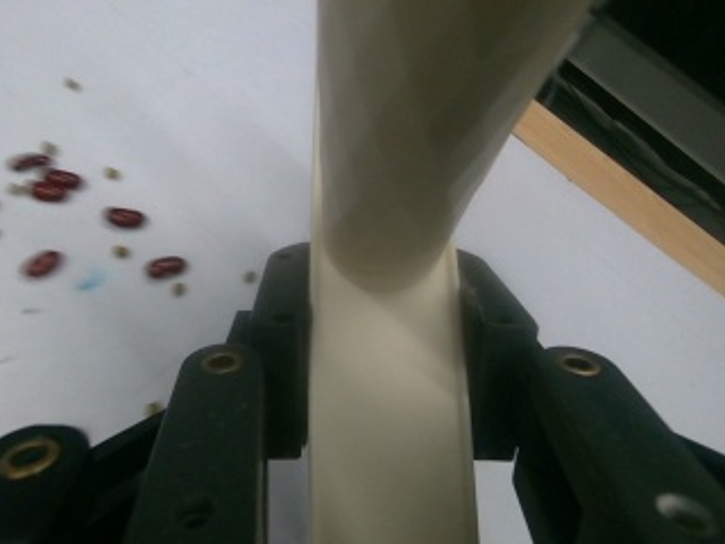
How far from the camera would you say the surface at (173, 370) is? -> 17.9 cm.
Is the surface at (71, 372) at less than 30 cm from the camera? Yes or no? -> Yes.
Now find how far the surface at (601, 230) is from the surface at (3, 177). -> 32.7 cm.
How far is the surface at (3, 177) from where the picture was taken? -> 19.2 cm.
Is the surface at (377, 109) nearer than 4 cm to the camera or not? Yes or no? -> No.
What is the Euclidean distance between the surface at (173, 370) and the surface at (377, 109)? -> 14.8 cm.
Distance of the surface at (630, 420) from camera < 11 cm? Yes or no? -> Yes.
